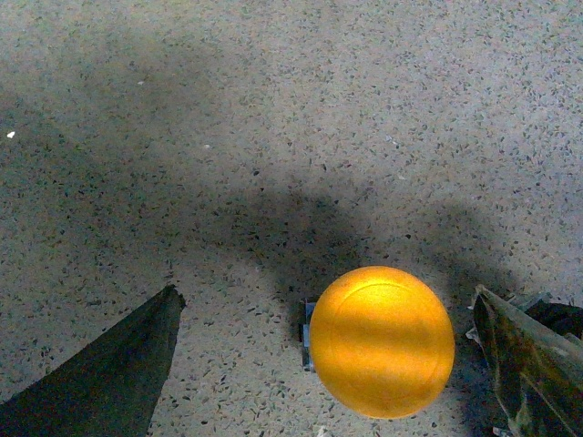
What depth would a depth sensor at the camera report for the orange-yellow dome-capped push button located at (383,341), in m?
Answer:
0.084 m
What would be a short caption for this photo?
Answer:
Gripper reaching toward a round orange object
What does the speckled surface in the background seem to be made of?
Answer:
Concrete or a similar stone-like material
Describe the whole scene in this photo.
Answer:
A round, glossy orange object sits on a speckled grey surface, with a small bluish-grey piece showing at its left side. Dark gripper fingers reach in from the lower left and lower right, and some dark items are partly visible at the right edge. Soft shadows fall across the middle of the surface.
